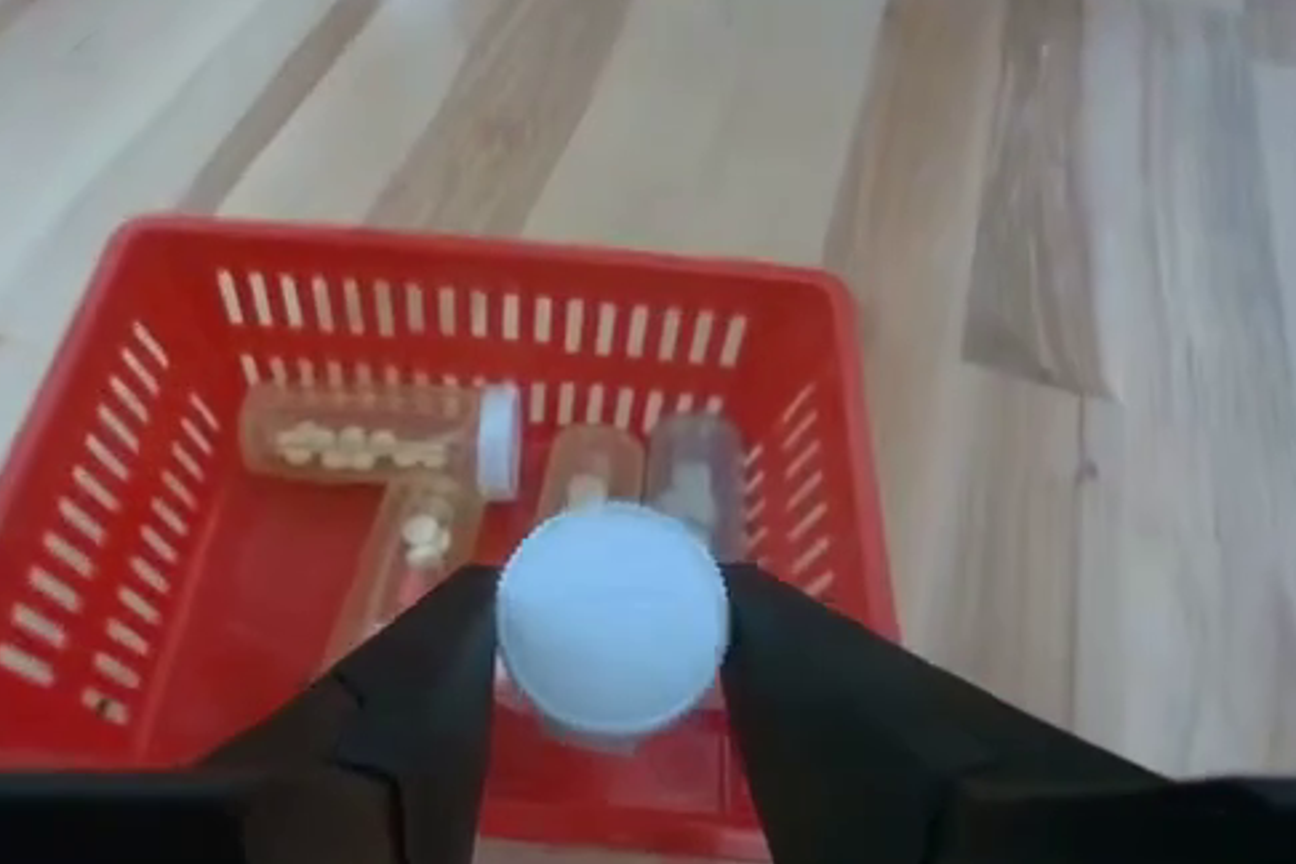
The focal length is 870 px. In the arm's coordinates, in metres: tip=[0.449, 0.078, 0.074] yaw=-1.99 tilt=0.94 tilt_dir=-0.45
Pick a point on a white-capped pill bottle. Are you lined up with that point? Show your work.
White-capped pill bottle: pixel (609, 620)
Going straight down, the gripper lands at: (609, 596)
Offset right in the picture ≈ -0.003 m
Offset up in the picture ≈ -0.008 m
Picture right, in the arm's axes = (cos(yaw), sin(yaw)) = (cos(-1.99), sin(-1.99)) = (-0.407, -0.913)
Picture up, in the arm's axes = (-sin(yaw), cos(yaw)) = (0.913, -0.407)
Move = offset right × picture right + offset up × picture up = -0.003 × (-0.407, -0.913) + (-0.008) × (0.913, -0.407) = (-0.006, 0.006) m
Target = tip + move = (0.449, 0.078) + (-0.006, 0.006) = (0.443, 0.084) m
Length of the move = √((-0.006)² + 0.006²) = 0.008 m
Lined up (within 0.02 m)? 0.008 < 0.02, so yes
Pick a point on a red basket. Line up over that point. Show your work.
Red basket: pixel (97, 540)
Going straight down, the gripper lands at: (609, 596)
Offset right in the picture ≈ -0.093 m
Offset up in the picture ≈ 0.035 m
Picture right, in the arm's axes = (cos(yaw), sin(yaw)) = (cos(-1.99), sin(-1.99)) = (-0.407, -0.913)
Picture up, in the arm's axes = (-sin(yaw), cos(yaw)) = (0.913, -0.407)
Move = offset right × picture right + offset up × picture up = -0.093 × (-0.407, -0.913) + 0.035 × (0.913, -0.407) = (0.070, 0.071) m
Target = tip + move = (0.449, 0.078) + (0.070, 0.071) = (0.519, 0.149) m
Length of the move = √(0.070² + 0.071²) = 0.100 m
Lined up to begin with (within 0.02 m)? 0.100 ≥ 0.02, so no
